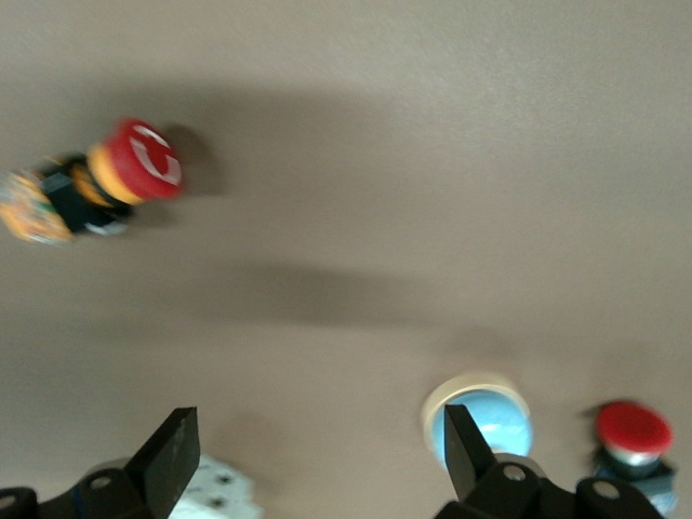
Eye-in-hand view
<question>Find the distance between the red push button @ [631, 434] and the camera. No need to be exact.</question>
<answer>approx. 249mm</answer>
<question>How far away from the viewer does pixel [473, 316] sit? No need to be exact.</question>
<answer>approx. 247mm</answer>
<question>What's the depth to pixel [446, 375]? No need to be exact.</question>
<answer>approx. 262mm</answer>
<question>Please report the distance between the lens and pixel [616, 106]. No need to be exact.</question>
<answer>approx. 206mm</answer>
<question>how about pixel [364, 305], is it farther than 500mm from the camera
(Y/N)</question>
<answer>N</answer>
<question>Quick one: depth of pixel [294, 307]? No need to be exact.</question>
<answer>approx. 244mm</answer>
